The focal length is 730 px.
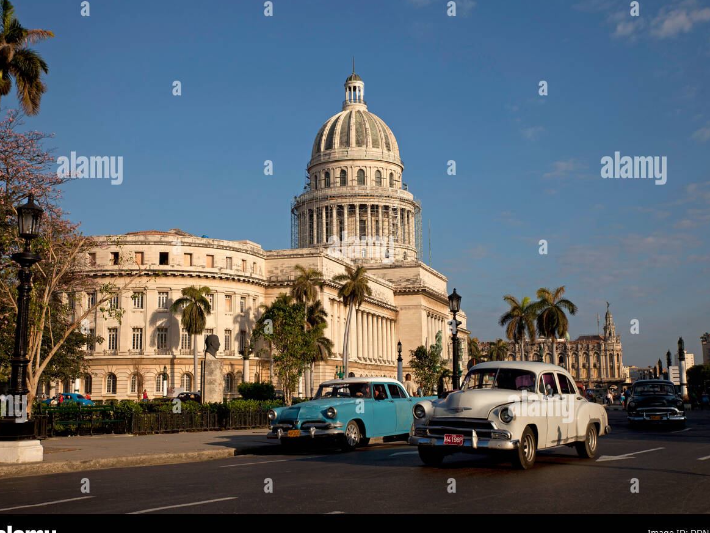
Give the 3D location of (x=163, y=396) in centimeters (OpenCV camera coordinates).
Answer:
(-1570, 1068, 6011)

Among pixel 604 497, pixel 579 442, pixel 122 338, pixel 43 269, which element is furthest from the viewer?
pixel 122 338

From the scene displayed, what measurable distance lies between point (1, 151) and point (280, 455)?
20572 mm

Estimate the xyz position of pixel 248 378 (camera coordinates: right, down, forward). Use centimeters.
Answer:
(-1051, 1102, 7257)

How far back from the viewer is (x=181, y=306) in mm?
68336

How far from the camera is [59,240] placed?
3096 centimetres

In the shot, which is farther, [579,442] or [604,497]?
[579,442]

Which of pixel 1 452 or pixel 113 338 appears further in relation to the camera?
pixel 113 338

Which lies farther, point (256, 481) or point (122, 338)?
point (122, 338)

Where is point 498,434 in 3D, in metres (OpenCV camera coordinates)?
(2.39, 2.80, 12.16)

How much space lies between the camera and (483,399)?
12.6 m

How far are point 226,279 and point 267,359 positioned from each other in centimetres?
939

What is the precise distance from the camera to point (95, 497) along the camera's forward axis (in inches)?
413

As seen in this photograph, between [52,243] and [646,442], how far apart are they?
22.0 m

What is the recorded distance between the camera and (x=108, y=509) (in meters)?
9.13

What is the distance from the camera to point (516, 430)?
12.3m

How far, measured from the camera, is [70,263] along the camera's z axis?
28780 mm

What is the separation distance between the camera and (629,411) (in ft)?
92.5

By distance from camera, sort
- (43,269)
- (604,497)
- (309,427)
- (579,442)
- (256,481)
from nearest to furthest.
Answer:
(604,497)
(256,481)
(579,442)
(309,427)
(43,269)

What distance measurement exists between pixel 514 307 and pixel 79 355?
160 ft

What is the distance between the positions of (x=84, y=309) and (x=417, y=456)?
200 ft

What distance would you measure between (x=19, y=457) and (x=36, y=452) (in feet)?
1.21

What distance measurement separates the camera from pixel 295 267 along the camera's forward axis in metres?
71.1
